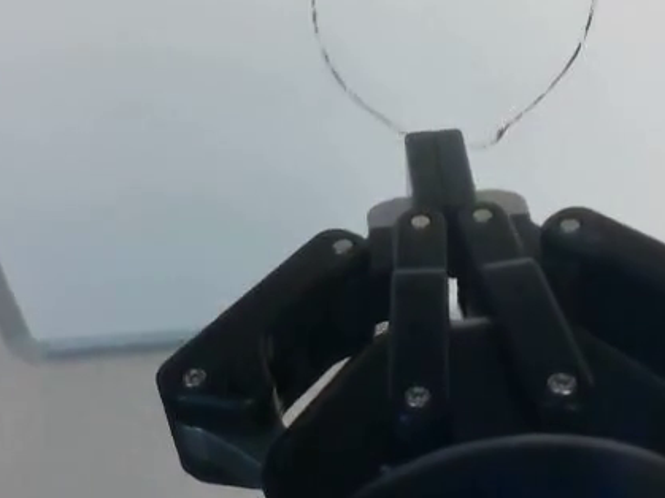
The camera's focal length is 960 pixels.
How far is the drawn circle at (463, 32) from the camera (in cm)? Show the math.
Real size ≈ 13.3 cm
Edge pixels: (315, 32), (588, 32)
Size in the image = 588 - 315 = 273 px
Distance = focal length · real size / size in the image = 960 · 13.3 / 273 = 46.8 cm
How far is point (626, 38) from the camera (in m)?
0.473
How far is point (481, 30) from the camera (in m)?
0.474
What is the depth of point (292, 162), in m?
0.527
